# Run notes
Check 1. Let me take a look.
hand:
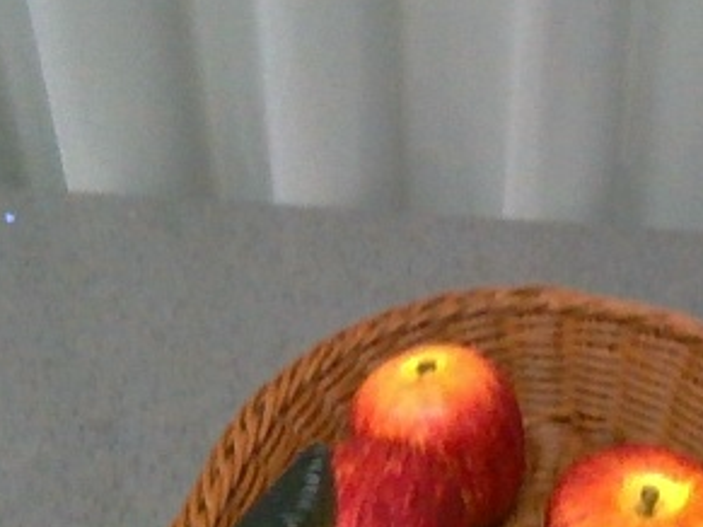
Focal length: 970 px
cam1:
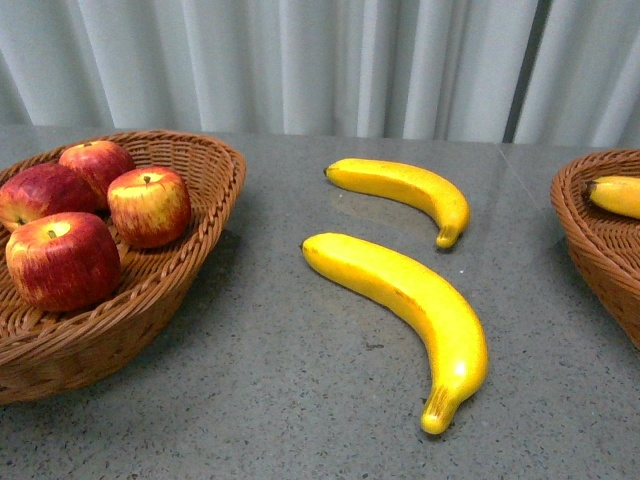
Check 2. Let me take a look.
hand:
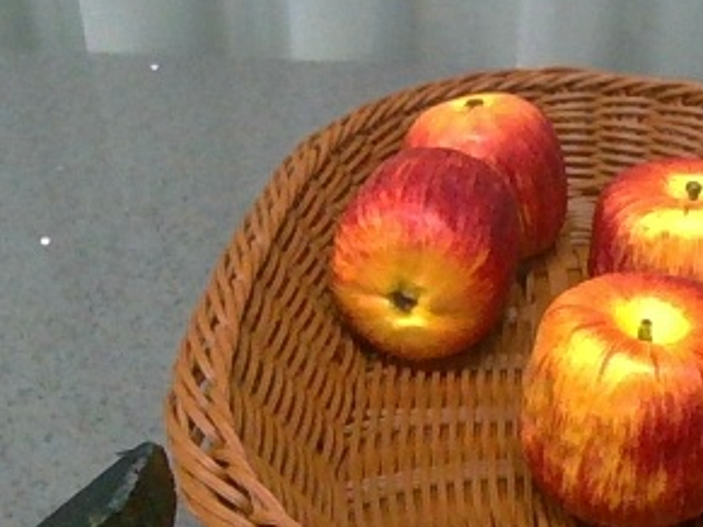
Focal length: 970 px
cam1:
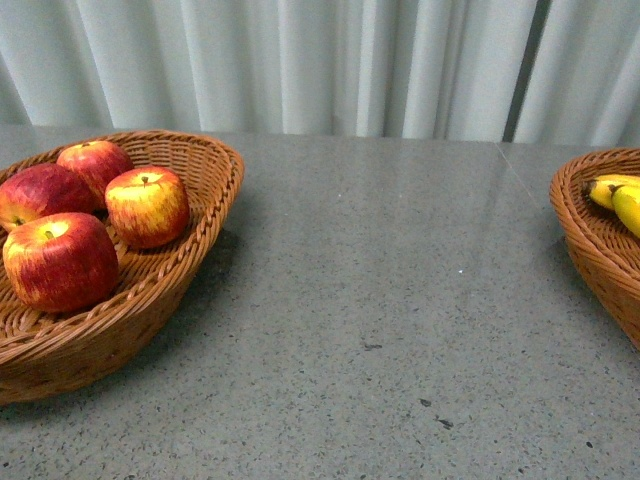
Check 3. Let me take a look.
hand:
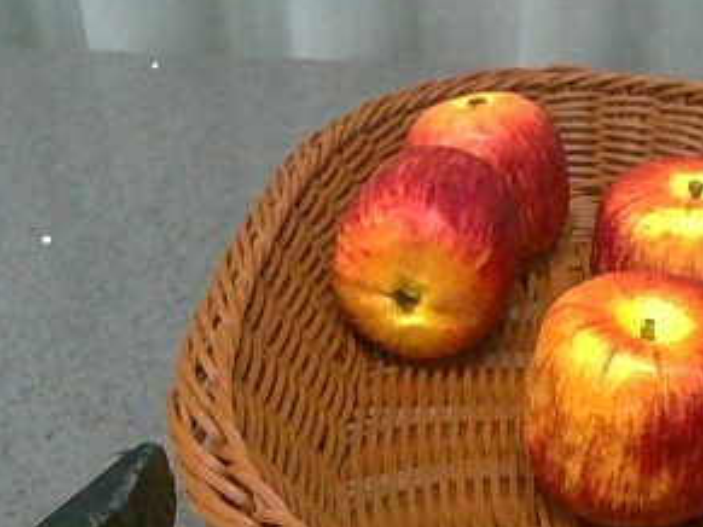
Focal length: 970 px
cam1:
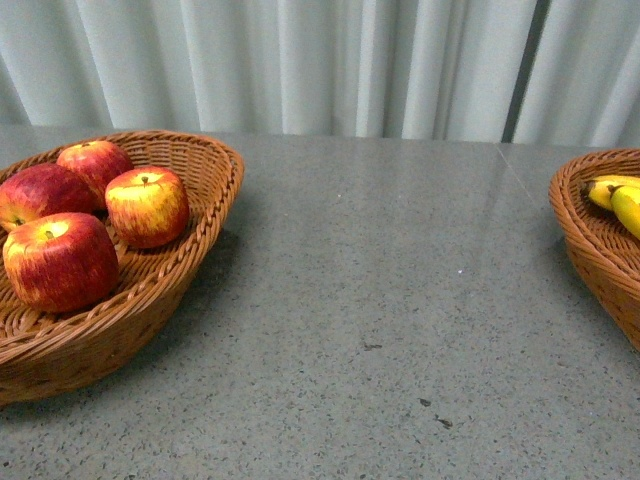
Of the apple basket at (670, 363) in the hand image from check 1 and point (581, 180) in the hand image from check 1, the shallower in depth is the apple basket at (670, 363) in the hand image from check 1.
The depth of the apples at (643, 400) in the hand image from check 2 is two hundred thirty-eight millimetres.
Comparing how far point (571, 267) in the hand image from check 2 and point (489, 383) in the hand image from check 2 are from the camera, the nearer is point (489, 383) in the hand image from check 2.
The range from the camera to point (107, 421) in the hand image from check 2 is three hundred fifty-four millimetres.
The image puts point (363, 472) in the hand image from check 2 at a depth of three hundred three millimetres.
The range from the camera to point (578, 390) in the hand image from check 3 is two hundred forty-six millimetres.
